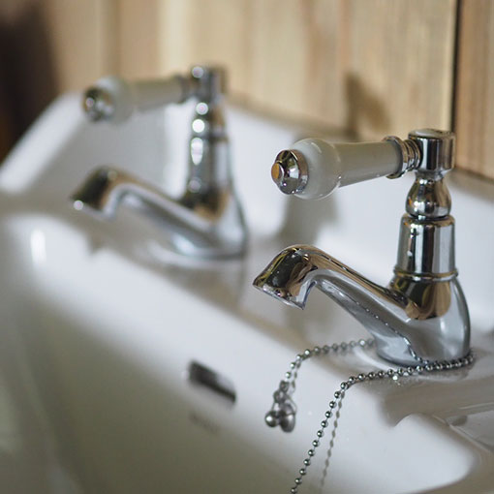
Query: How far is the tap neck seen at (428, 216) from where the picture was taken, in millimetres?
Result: 685 mm.
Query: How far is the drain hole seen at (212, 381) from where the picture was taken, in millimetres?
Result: 788 mm.
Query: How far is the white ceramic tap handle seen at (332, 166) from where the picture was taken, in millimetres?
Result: 648 mm.
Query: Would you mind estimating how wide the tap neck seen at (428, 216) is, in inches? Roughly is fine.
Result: 1 in.
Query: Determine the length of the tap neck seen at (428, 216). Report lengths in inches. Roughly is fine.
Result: 3 in.
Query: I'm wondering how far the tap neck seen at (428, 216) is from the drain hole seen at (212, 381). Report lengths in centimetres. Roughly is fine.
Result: 17 cm.
